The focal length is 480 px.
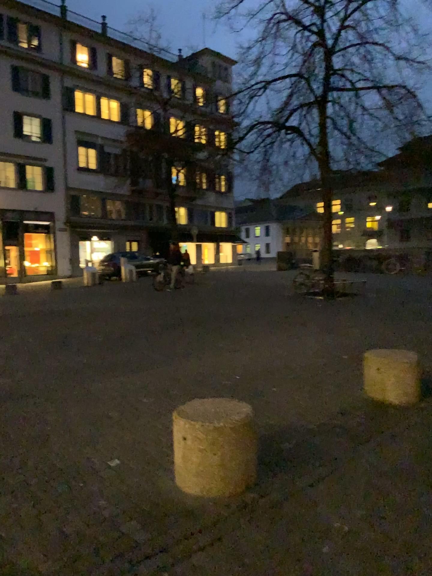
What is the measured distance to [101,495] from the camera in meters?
2.63

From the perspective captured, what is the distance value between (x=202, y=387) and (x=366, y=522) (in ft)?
7.97

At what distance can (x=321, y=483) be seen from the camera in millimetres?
2750

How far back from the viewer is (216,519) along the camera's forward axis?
238cm

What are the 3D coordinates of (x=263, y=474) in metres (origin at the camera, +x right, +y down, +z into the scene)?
(0.29, 1.16, 2.87)

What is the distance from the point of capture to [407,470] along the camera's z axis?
9.61 ft

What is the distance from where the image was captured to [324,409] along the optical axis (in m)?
4.02

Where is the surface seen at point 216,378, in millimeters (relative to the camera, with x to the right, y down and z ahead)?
(10, 986, 4887)

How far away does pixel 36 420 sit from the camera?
3801mm

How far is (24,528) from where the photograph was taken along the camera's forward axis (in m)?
2.31

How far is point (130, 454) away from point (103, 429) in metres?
0.52

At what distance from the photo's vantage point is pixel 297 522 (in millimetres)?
2354

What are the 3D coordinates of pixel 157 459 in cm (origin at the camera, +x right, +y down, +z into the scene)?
(-37, 114, 308)

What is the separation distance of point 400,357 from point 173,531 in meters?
2.85

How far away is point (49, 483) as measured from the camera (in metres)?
2.77
